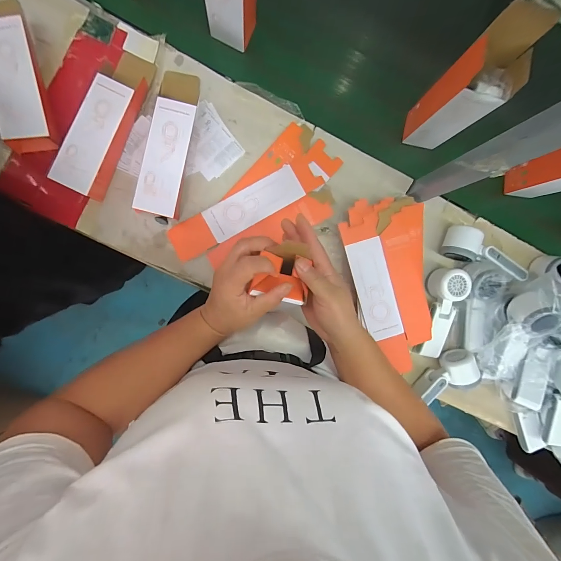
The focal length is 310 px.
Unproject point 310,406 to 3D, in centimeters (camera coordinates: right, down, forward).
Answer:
(2.2, 9.3, 22.9)

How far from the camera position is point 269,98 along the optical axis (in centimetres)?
53.9

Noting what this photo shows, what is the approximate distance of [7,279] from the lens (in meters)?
0.492

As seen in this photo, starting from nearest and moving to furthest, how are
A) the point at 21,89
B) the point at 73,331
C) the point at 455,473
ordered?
the point at 455,473
the point at 21,89
the point at 73,331

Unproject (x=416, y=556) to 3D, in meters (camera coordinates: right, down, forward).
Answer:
(0.075, 0.151, 0.170)

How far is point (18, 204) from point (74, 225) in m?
0.079

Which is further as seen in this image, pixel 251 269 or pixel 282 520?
pixel 251 269

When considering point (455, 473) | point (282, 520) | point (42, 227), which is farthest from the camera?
point (42, 227)

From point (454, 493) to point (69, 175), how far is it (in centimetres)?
60.3

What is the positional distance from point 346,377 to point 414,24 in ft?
2.082

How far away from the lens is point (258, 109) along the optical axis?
536mm

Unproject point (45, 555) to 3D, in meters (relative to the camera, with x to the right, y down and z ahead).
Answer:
(-0.116, 0.135, 0.152)

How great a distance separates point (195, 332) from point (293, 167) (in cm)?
33.5

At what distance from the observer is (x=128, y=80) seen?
1.696 feet

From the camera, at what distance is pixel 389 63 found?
0.617m

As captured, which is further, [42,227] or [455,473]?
[42,227]

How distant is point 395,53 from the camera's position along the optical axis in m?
0.604

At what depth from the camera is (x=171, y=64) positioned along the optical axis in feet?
1.705

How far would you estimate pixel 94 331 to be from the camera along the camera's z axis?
123.1 cm

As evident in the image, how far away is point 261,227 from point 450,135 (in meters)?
0.355

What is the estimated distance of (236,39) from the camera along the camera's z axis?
1.668 feet

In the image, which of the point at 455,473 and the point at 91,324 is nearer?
the point at 455,473

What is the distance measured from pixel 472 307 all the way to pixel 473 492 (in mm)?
371
